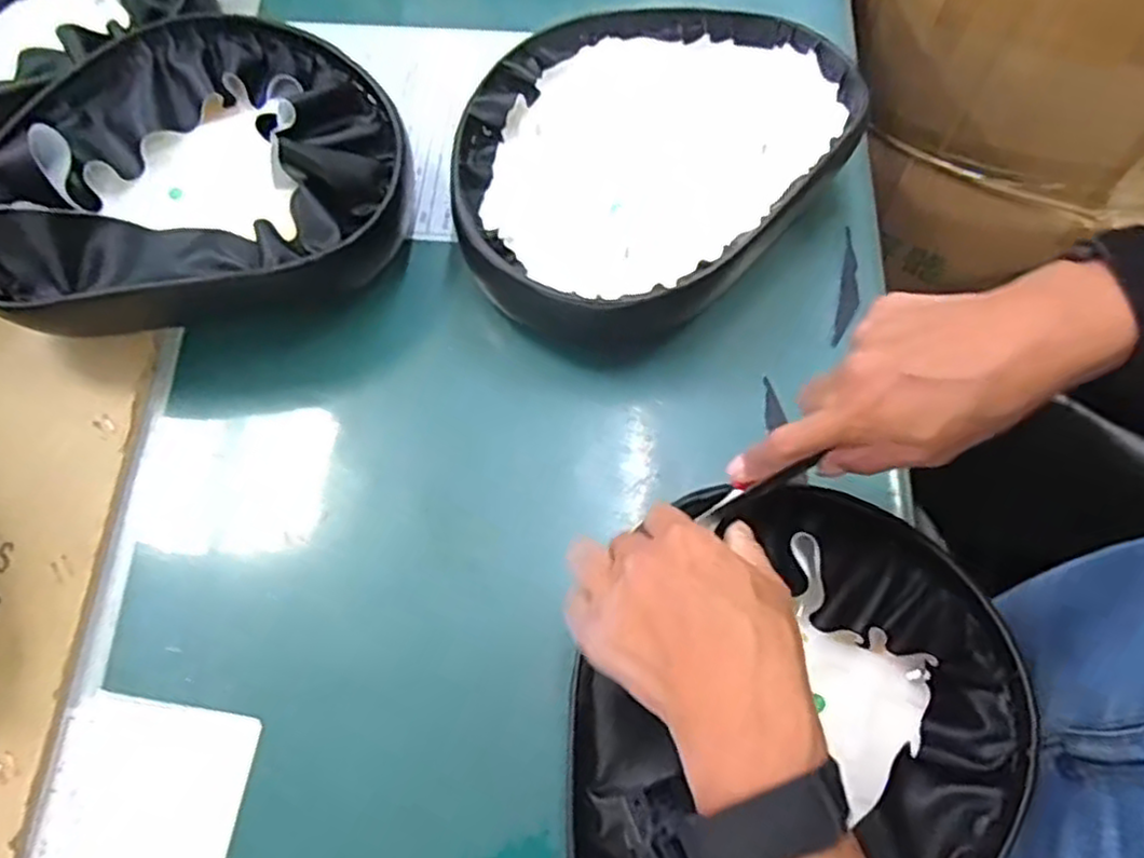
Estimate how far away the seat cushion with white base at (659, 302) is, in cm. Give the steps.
Edge pixels: (455, 131), (865, 129)
Physical span ≈ 28.5 cm
Span in pixels = √((865 - 455)² + (131 - 129)²) = 410 px
Focal length ≈ 750 px
Depth = focal length × physical span / span in pixels = 750 × 28.5 / 410 = 52.1 cm
